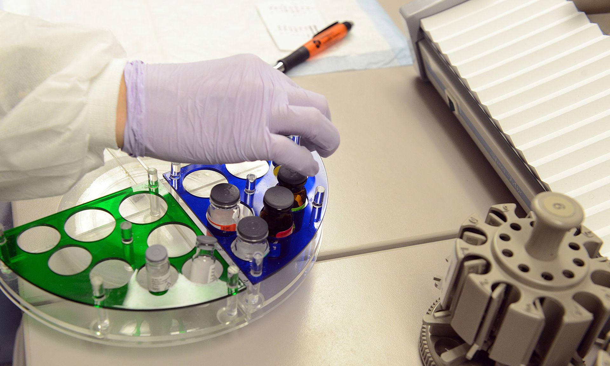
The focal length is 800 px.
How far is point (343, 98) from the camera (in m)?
0.821
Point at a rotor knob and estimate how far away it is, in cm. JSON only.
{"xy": [552, 224], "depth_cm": 49.5}
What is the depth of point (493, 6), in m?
0.786
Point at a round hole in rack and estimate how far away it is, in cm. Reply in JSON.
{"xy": [90, 225], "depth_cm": 62.5}
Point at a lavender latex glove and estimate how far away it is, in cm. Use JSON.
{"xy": [225, 113], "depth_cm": 61.9}
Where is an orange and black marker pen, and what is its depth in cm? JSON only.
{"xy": [315, 45], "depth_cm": 86.7}
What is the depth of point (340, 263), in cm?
65.5
